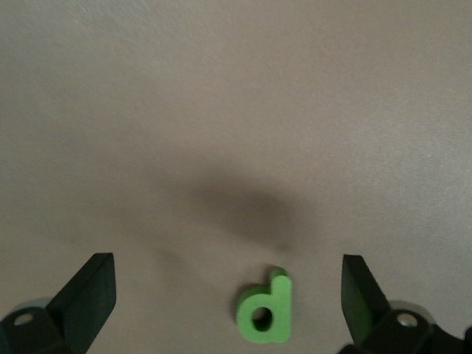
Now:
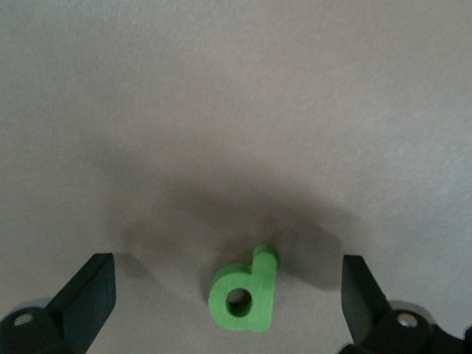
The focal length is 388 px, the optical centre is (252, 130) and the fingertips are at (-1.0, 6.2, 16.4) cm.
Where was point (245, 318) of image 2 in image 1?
[269, 332]
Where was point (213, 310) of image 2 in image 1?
[241, 328]
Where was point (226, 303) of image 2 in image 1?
[251, 321]
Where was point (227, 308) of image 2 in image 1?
[253, 325]
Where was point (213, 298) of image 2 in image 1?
[240, 318]
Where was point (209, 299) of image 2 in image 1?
[236, 319]
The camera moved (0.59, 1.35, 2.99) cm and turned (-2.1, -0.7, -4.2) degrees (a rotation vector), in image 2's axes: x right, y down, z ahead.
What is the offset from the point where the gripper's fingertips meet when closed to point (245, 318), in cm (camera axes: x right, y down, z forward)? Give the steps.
Match in image 1: (269, 332)
Lens distortion: small
Without the rotation = (269, 332) rotated by (2.1, 0.7, 4.2) degrees = (259, 315)
Parallax in x = 259 − 245 = 14 px
Pixels from centre = 259 − 252 = 7 px
Depth = (focal length × move right − pixels from centre × move ahead) / parallax = (388 × 0.59 − 7 × 2.99) / 14 = (228.92 − 20.93) / 14 = 207.99 / 14 = 14.9 cm
Right of the camera = (x − centre x) × depth / focal length = (245 − 252) × 14.9 / 388 = -0.3 cm
Down from the camera = (y − centre y) × depth / focal length = (318 − 130) × 14.9 / 388 = 7.2 cm
From the fingertips = (right, down, depth) − fingertips = (-0.3, 7.2, 14.9) − (-1.0, 6.2, 16.4) = (0.7, 1.0, -1.5) cm
Between the fingers? yes
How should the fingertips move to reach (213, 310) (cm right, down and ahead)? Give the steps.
Match in image 1: (241, 328)
Lens distortion: small
Without the rotation = (241, 328) rotated by (2.1, 0.7, 4.2) degrees = (232, 309)
Parallax in x = 232 − 213 = 19 px
Pixels from centre = 232 − 252 = -20 px
Depth = (focal length × move right − pixels from centre × move ahead) / parallax = (388 × 0.59 − (-20) × 2.99) / 19 = (228.92 − (-59.8)) / 19 = 288.72 / 19 = 15.2 cm
Right of the camera = (x − centre x) × depth / focal length = (213 − 252) × 15.2 / 388 = -1.5 cm
Down from the camera = (y − centre y) × depth / focal length = (310 − 130) × 15.2 / 388 = 7.1 cm
From the fingertips = (right, down, depth) − fingertips = (-1.5, 7.1, 15.2) − (-1.0, 6.2, 16.4) = (-0.5, 0.9, -1.2) cm
Between the fingers? yes
